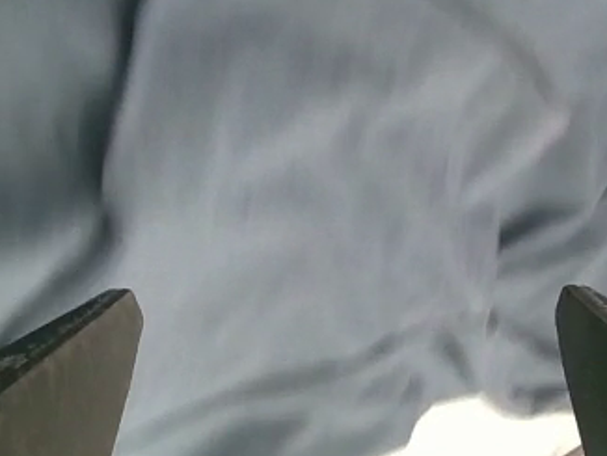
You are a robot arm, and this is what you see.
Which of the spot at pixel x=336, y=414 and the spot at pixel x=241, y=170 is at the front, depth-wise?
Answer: the spot at pixel x=241, y=170
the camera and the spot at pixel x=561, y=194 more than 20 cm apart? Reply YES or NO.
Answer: YES
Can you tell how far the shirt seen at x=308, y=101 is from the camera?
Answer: 20.1 cm
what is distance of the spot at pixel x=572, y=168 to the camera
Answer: 33.8 cm
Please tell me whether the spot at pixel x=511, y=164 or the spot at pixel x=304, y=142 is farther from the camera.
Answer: the spot at pixel x=511, y=164
